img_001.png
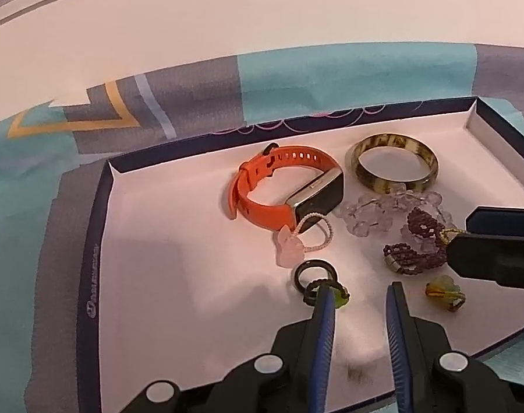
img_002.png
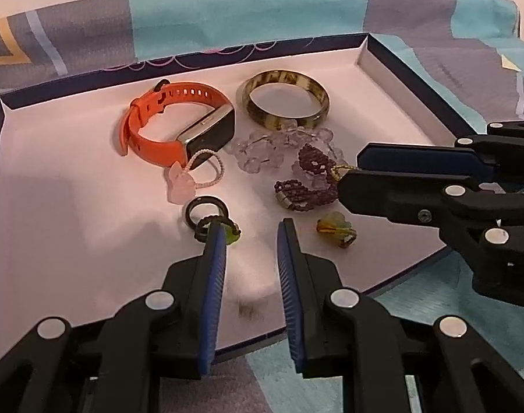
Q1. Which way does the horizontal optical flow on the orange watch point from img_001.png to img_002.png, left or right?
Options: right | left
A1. left

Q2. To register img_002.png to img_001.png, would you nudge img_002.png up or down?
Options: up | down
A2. down

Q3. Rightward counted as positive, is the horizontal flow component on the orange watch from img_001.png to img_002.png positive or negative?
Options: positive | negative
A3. negative

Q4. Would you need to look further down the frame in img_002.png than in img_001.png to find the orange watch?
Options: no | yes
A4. no

